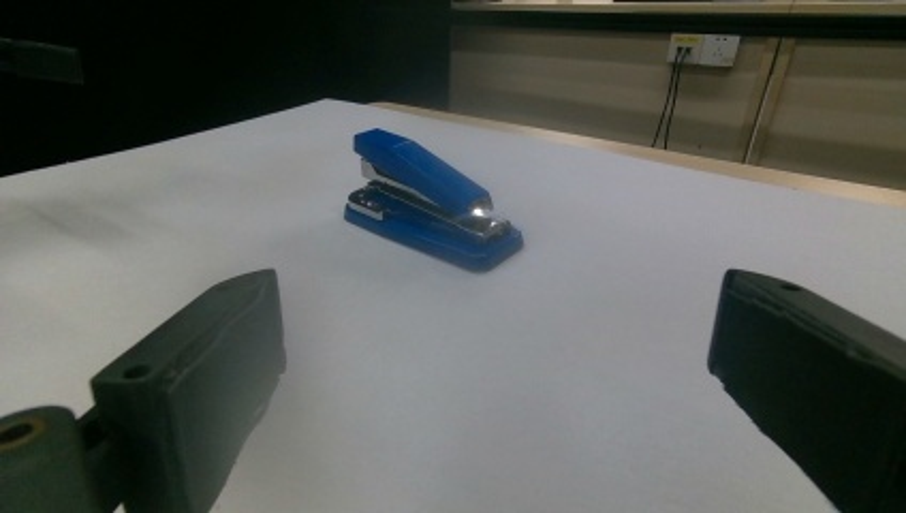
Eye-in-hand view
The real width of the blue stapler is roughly 5.7 cm.
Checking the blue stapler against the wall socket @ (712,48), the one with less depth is the blue stapler.
